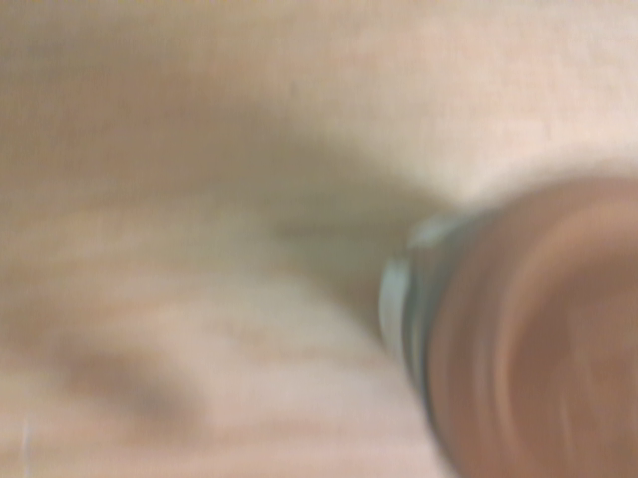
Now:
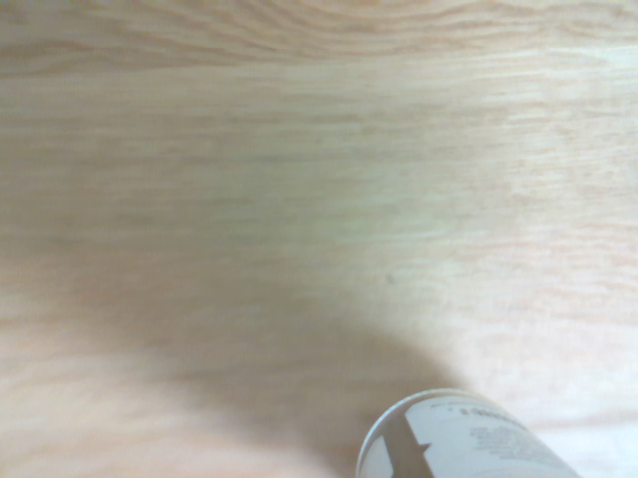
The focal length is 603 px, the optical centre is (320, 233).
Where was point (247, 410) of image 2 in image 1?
[166, 235]
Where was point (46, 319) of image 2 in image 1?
out of view
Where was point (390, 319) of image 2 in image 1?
[297, 136]
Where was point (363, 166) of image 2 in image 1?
out of view
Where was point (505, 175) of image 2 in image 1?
out of view
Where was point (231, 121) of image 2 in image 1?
out of view
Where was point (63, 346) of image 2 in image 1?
out of view
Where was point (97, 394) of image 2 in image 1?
[20, 229]
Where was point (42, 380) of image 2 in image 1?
out of view
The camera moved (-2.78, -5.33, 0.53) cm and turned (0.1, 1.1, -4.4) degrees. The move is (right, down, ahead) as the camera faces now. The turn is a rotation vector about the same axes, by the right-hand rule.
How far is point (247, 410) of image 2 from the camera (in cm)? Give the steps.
In image 1: (166, 235)
Lens distortion: small
Without the rotation = (166, 235) rotated by (-0.1, -1.1, 4.4) degrees = (154, 224)
Parallax in y = 224 − 410 = -186 px
Pixels from centre = 224 − 233 = -9 px
Depth = (focal length × move down − pixels from centre × move ahead) / parallax = (603 × (-5.33) − (-9) × 0.53) / (-186) = (-3213.99 − (-4.77)) / (-186) = -3209.22 / (-186) = 17.3 cm
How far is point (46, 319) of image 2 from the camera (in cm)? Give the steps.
In image 1: out of view, so can't triangulate
Estimated depth ≈ 17.0 cm
